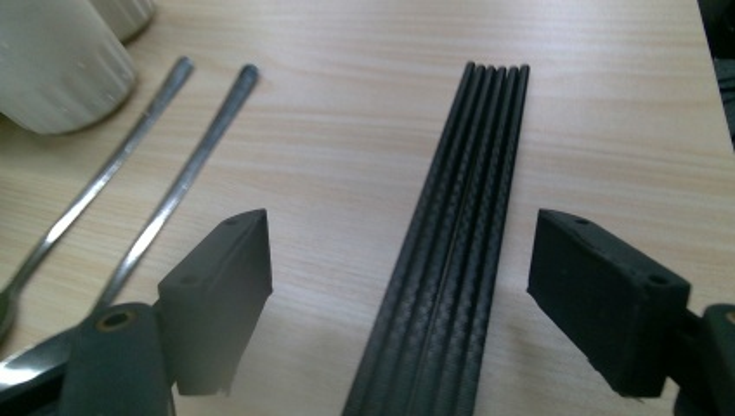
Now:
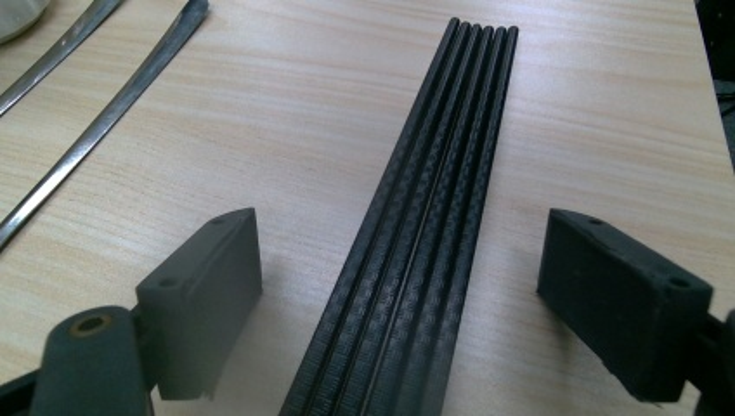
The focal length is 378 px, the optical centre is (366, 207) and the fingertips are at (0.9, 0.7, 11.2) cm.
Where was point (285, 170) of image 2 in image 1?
[331, 212]
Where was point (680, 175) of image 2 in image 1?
[689, 193]
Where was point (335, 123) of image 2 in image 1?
[371, 167]
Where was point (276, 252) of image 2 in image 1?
[330, 282]
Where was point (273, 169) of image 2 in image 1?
[321, 211]
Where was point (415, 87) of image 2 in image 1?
[438, 129]
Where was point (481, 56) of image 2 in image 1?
[496, 94]
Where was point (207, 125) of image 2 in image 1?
[265, 176]
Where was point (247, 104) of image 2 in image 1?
[295, 156]
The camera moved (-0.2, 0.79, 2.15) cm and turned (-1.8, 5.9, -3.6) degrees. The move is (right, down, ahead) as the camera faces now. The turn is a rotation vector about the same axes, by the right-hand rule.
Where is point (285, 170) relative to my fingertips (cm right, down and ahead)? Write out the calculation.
Same point in image 1: (331, 212)
Lens distortion: small
With the camera's turn undone = (331, 212) rotated by (1.8, -5.9, 3.6) degrees = (291, 197)
Parallax in y = 197 − 170 = 27 px
Pixels from centre = 197 − 207 = -10 px
Depth = (focal length × move down − pixels from centre × move ahead) / parallax = (378 × 0.79 − (-10) × 2.15) / 27 = (298.62 − (-21.5)) / 27 = 320.12 / 27 = 11.9 cm
Right of the camera = (x − centre x) × depth / focal length = (285 − 366) × 11.9 / 378 = -2.5 cm
Down from the camera = (y − centre y) × depth / focal length = (170 − 207) × 11.9 / 378 = -1.2 cm
From the fingertips = (right, down, depth) − fingertips = (-2.5, -1.2, 11.9) − (0.9, 0.7, 11.2) = (-3.4, -1.9, 0.7) cm
Between the fingers? maybe
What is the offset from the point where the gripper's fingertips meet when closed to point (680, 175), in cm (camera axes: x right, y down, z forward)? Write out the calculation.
Same point in image 1: (689, 193)
Lens distortion: small
With the camera's turn undone = (689, 193) rotated by (1.8, -5.9, 3.6) degrees = (628, 200)
Parallax in x = 628 − 680 = -52 px
Pixels from centre = 628 − 366 = 262 px
Depth = (focal length × move right − pixels from centre × move ahead) / parallax = (378 × (-0.2) − 262 × 2.15) / (-52) = (-75.6 − 563.3) / (-52) = -638.9 / (-52) = 12.3 cm
Right of the camera = (x − centre x) × depth / focal length = (680 − 366) × 12.3 / 378 = 10.2 cm
Down from the camera = (y − centre y) × depth / focal length = (175 − 207) × 12.3 / 378 = -1.0 cm
From the fingertips = (right, down, depth) − fingertips = (10.2, -1.0, 12.3) − (0.9, 0.7, 11.2) = (9.3, -1.7, 1.1) cm
Between the fingers? no
